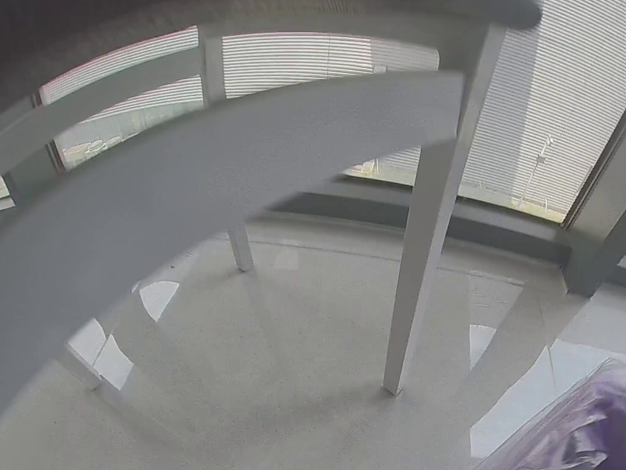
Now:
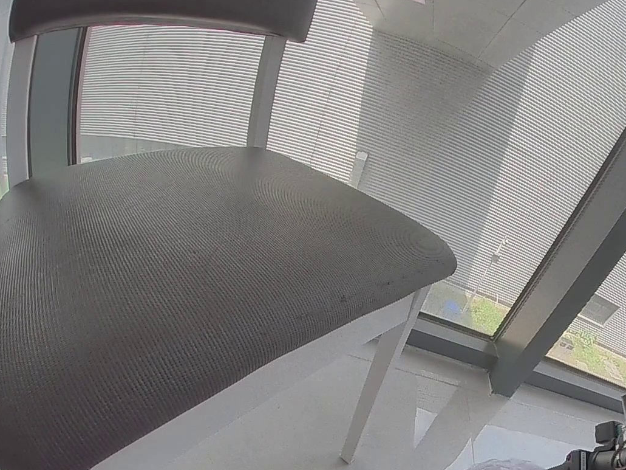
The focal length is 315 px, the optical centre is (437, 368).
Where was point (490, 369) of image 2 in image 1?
[563, 265]
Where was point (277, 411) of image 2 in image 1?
[298, 335]
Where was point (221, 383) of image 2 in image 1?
moved
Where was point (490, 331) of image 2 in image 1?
[559, 216]
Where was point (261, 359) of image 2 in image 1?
moved
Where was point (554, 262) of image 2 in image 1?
out of view
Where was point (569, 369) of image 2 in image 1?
out of view
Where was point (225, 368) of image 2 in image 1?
moved
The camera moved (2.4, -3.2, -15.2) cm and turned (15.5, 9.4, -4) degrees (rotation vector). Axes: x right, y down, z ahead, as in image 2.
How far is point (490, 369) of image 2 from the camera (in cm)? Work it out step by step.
In image 1: (563, 265)
Lens distortion: too large to triangulate
Depth by eye ~ 91.5 cm
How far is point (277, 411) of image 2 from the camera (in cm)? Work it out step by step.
In image 1: (298, 335)
Lens distortion: too large to triangulate
Depth by eye ~ 58.1 cm
